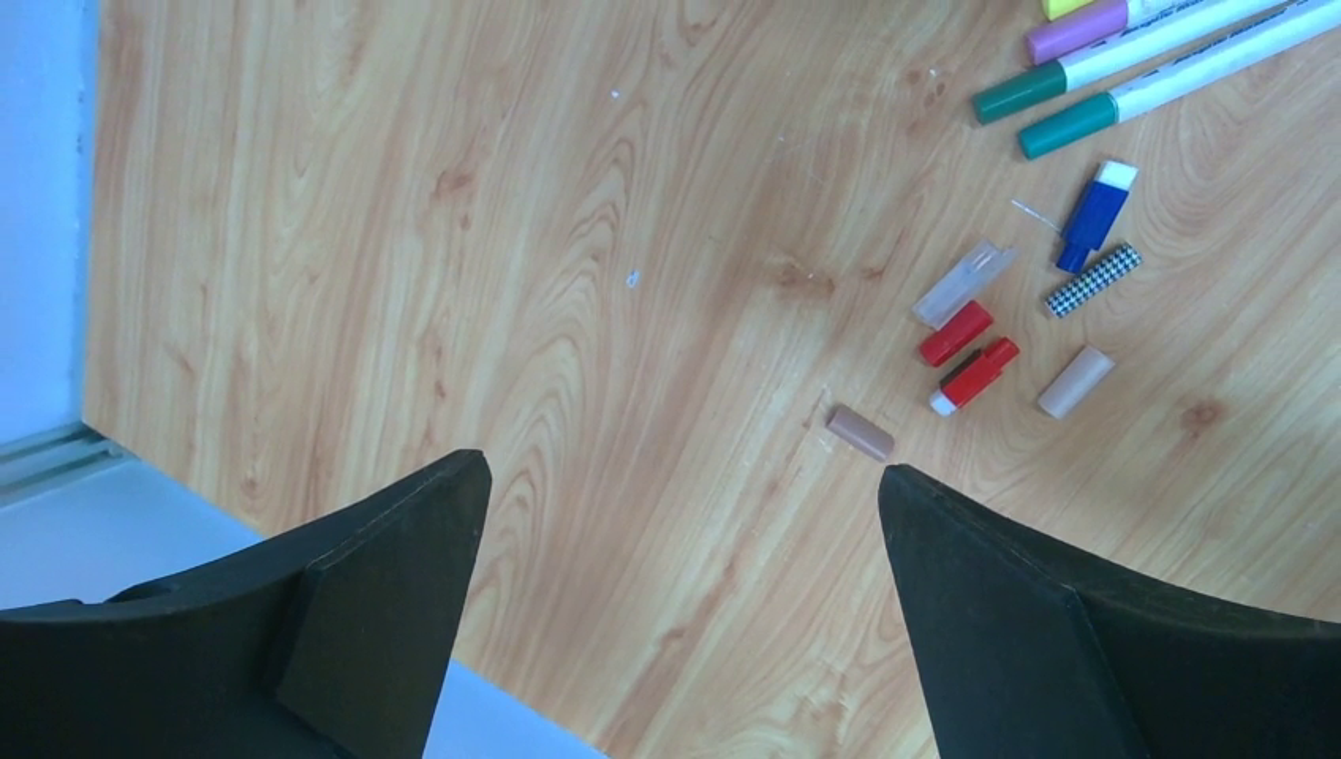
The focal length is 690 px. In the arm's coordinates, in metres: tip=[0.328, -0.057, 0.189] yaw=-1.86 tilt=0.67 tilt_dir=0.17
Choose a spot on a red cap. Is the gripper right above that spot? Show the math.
Red cap: at (970, 323)
Spot straight below the gripper: (815, 328)
Gap right in the image ≈ 0.064 m
Gap up in the image ≈ 0.009 m
Image right, in the arm's axes = (cos(yaw), sin(yaw)) = (cos(-1.86), sin(-1.86)) = (-0.285, -0.958)
Image up, in the arm's axes = (-sin(yaw), cos(yaw)) = (0.958, -0.285)
Move = gap right × image right + gap up × image up = 0.064 × (-0.285, -0.958) + 0.009 × (0.958, -0.285) = (-0.010, -0.064) m
Target = tip + move = (0.328, -0.057) + (-0.010, -0.064) = (0.318, -0.121) m
Distance to move = √((-0.010)² + (-0.064)²) = 0.065 m
Lined up (within 0.02 m)? 0.065 ≥ 0.02, so no
